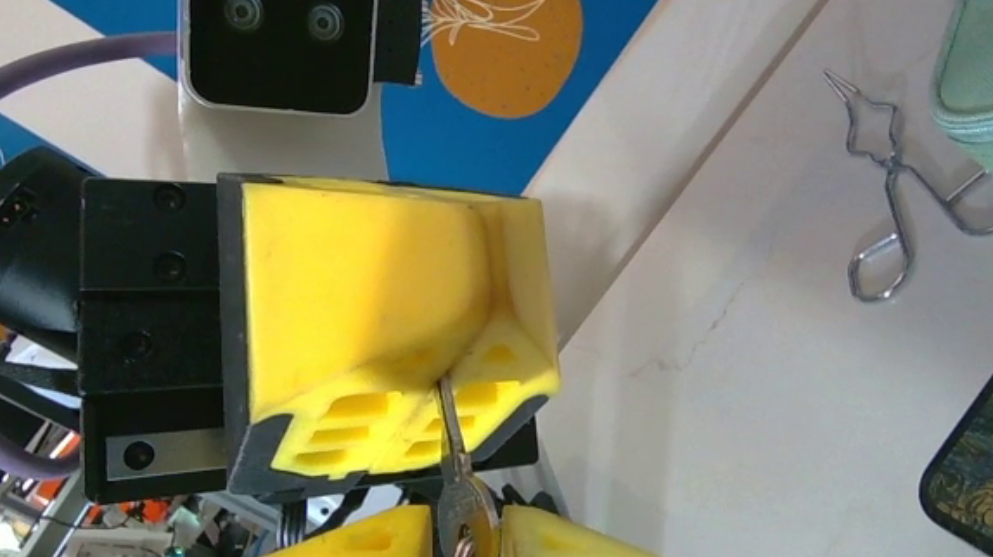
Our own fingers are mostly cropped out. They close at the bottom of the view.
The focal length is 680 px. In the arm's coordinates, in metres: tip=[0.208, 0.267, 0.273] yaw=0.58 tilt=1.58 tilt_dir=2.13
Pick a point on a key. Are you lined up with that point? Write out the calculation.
Key: at (455, 478)
Where the gripper would land, going straight down: (466, 537)
Gap right in the image ≈ 0.005 m
Gap up in the image ≈ 0.003 m
Image right, in the arm's axes = (cos(yaw), sin(yaw)) = (cos(0.58), sin(0.58)) = (0.836, 0.548)
Image up, in the arm's axes = (-sin(yaw), cos(yaw)) = (-0.548, 0.836)
Move = gap right · image right + gap up · image up = 0.005 · (0.836, 0.548) + 0.003 · (-0.548, 0.836) = (0.003, 0.005) m
Target = tip + move = (0.208, 0.267) + (0.003, 0.005) = (0.211, 0.272) m
Length of the move = √(0.003² + 0.005²) = 0.006 m
Lined up (within 0.02 m)? 0.006 < 0.02, so yes
